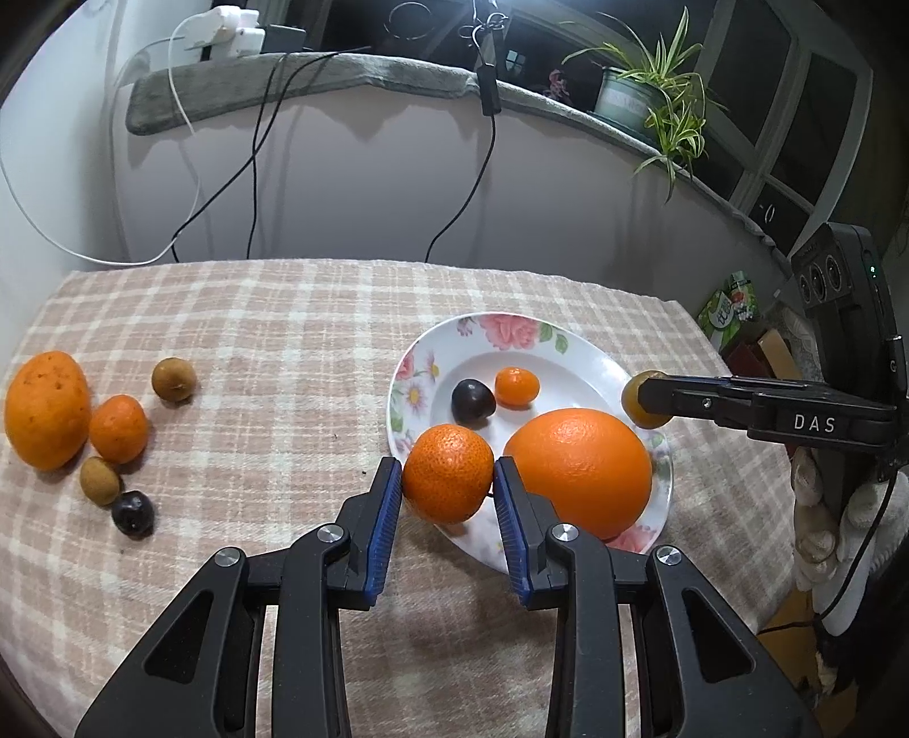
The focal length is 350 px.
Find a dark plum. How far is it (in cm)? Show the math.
Location: (473, 401)
Endpoints: (453, 418), (487, 387)
Size in pixels = √((487 − 453)² + (418 − 387)²) = 46 px
Real size ≈ 2.6 cm
Distance = focal length × real size / size in pixels = 350 × 2.6 / 46 = 19.8 cm
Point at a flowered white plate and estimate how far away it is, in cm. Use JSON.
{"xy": [574, 352], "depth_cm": 24.3}
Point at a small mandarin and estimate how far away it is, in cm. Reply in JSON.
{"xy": [517, 386], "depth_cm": 21.3}
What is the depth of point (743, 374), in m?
0.629
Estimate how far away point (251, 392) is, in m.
0.186
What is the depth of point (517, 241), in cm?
50.0
